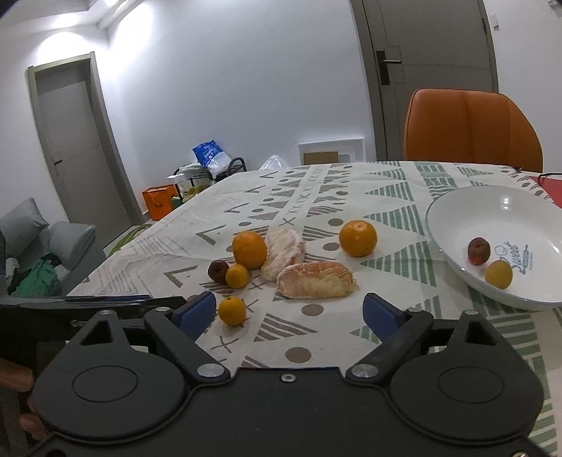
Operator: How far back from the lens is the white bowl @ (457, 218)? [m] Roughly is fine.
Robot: Approx. 0.25 m
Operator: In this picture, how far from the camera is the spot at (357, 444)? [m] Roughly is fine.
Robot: Approx. 0.03 m
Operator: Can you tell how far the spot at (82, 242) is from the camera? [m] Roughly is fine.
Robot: Approx. 1.19 m
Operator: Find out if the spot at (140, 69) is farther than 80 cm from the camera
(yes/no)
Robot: Yes
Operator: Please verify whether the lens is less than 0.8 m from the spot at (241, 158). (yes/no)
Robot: No
